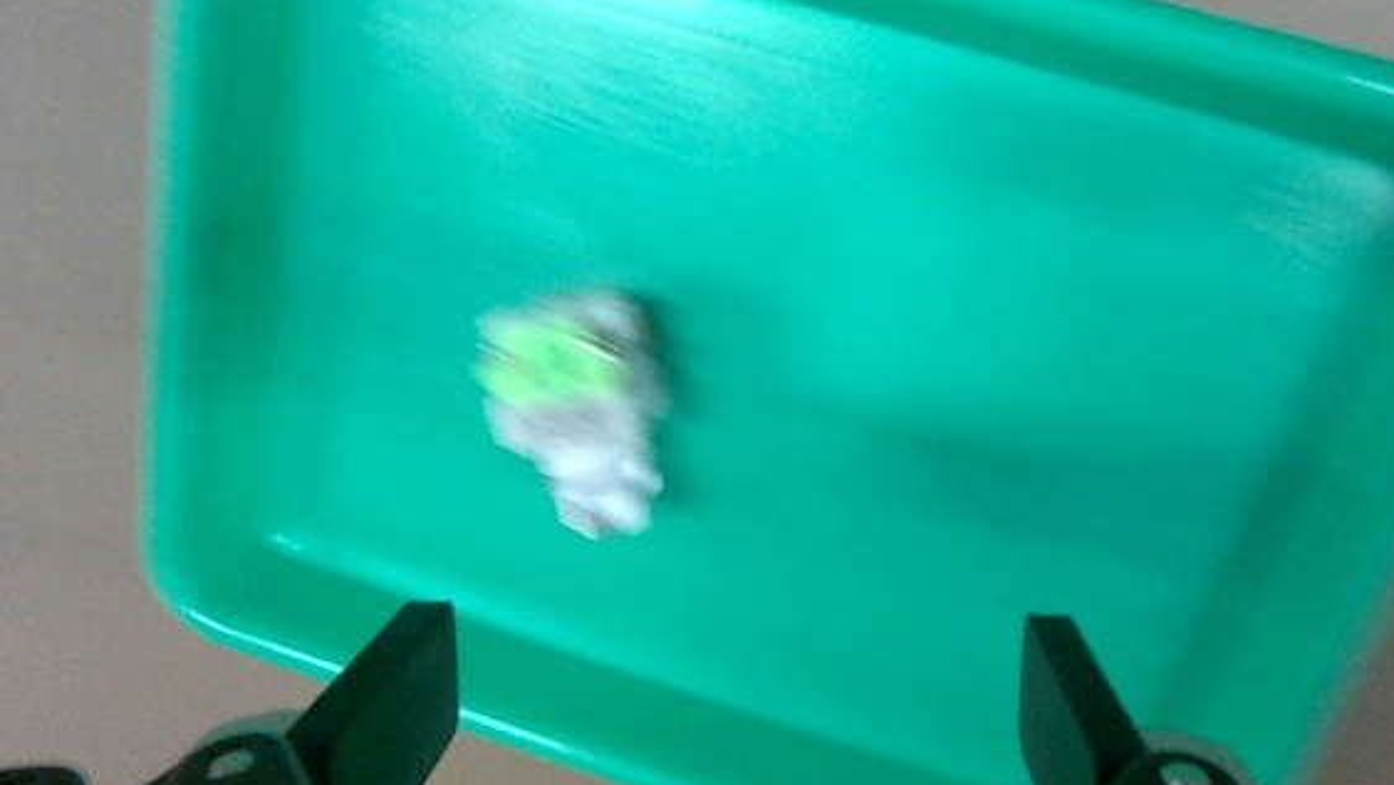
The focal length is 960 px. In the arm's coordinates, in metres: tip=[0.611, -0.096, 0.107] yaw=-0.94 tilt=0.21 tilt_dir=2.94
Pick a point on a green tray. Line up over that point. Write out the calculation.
Green tray: at (1098, 305)
Spot straight below the gripper: (823, 438)
Error right in the picture ≈ 0.072 m
Error up in the picture ≈ 0.040 m
Picture right, in the arm's axes = (cos(yaw), sin(yaw)) = (cos(-0.94), sin(-0.94)) = (0.590, -0.808)
Picture up, in the arm's axes = (-sin(yaw), cos(yaw)) = (0.808, 0.590)
Move = error right · picture right + error up · picture up = 0.072 · (0.590, -0.808) + 0.040 · (0.808, 0.590) = (0.075, -0.035) m
Goal = tip + move = (0.611, -0.096) + (0.075, -0.035) = (0.686, -0.131) m
Distance to move = √(0.075² + (-0.035)²) = 0.083 m
Lined up before moving (within 0.02 m)? 0.083 ≥ 0.02, so no
